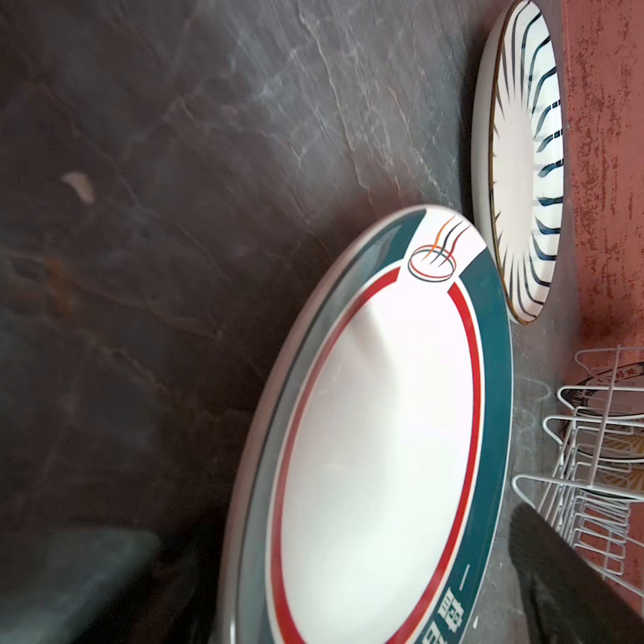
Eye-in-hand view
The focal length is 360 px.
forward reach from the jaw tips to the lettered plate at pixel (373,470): 4.1 cm.
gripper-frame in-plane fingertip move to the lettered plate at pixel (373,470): Right: 0.4 cm / down: 2.6 cm.
